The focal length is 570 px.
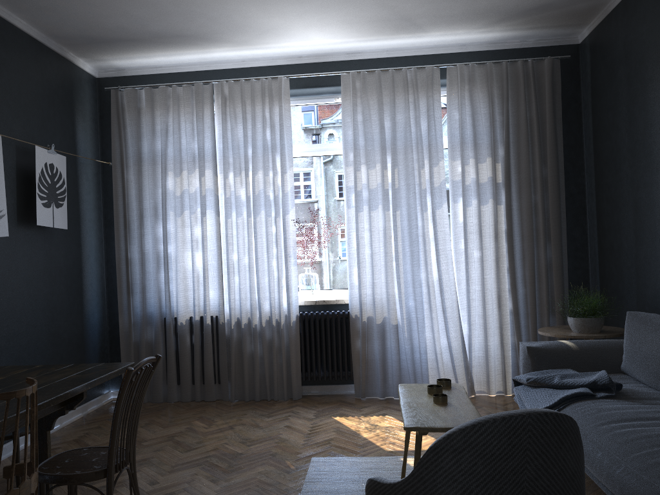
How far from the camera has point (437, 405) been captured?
246 cm

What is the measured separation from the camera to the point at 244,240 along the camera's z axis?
4.95 metres

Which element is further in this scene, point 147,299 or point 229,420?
point 147,299

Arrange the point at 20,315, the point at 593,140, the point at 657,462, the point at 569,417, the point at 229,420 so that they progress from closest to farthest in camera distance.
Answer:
the point at 569,417, the point at 657,462, the point at 20,315, the point at 229,420, the point at 593,140

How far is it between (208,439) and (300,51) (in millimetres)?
3252

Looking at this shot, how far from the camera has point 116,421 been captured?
226cm

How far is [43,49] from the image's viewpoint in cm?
440

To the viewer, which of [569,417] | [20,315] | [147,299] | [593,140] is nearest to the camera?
[569,417]

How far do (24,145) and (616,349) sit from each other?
13.9ft

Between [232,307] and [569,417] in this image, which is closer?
[569,417]

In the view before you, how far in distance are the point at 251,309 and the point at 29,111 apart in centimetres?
227

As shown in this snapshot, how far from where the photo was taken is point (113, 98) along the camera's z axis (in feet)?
16.5

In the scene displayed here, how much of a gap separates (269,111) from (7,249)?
229 cm

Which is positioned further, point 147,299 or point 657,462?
point 147,299

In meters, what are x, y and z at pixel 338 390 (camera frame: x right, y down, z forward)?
(0.07, 1.18, 5.05)

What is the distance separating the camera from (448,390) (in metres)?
2.72

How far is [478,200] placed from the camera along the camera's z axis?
188 inches

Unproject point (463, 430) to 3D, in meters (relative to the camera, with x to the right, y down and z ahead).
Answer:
(0.32, 0.42, 1.38)

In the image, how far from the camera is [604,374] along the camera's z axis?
3.00 metres

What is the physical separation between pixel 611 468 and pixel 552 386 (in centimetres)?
101

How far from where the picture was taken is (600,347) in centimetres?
359

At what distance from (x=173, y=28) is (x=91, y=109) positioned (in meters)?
1.29

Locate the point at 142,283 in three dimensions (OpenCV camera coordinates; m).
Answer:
(-1.65, 0.23, 5.01)
